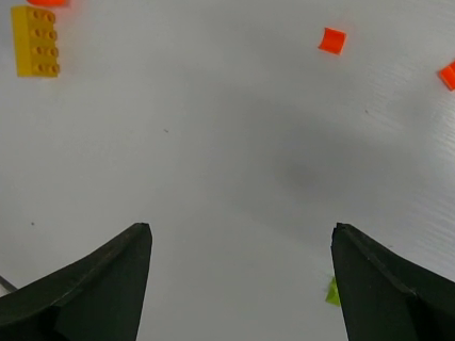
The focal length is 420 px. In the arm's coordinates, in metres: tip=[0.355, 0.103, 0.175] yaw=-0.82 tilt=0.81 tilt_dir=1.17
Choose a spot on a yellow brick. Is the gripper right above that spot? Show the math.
Yellow brick: at (33, 22)
Going straight down, the gripper lands at: (339, 168)
Gap right in the picture ≈ -0.280 m
Gap up in the picture ≈ 0.127 m
Picture right, in the arm's axes = (cos(yaw), sin(yaw)) = (cos(-0.82), sin(-0.82)) = (0.682, -0.731)
Picture up, in the arm's axes = (-sin(yaw), cos(yaw)) = (0.731, 0.682)
Move = gap right × picture right + gap up × picture up = -0.280 × (0.682, -0.731) + 0.127 × (0.731, 0.682) = (-0.098, 0.291) m
Target = tip + move = (0.355, 0.103) + (-0.098, 0.291) = (0.257, 0.394) m
Length of the move = √((-0.098)² + 0.291²) = 0.307 m
Lined up (within 0.02 m)? 0.307 ≥ 0.02, so no
